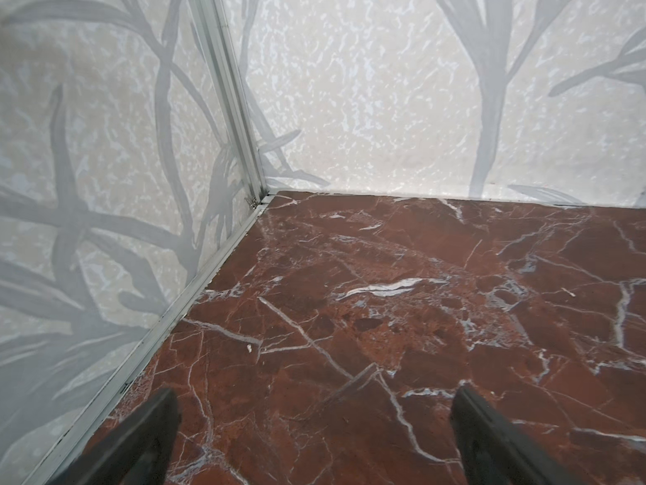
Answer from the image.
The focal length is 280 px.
What's the distance from my viewpoint to the spot at pixel (x=234, y=419) in centimeters? Tell me briefly. Close to 23.2 centimetres.
Give me the depth of the spot at pixel (x=84, y=116). (in centimeters) Tell me briefly. Looks like 28.0 centimetres.
Can you measure the spot at pixel (x=63, y=416) to the spot at pixel (x=118, y=447) in centimeters? Tell me briefly. ~33.3 centimetres
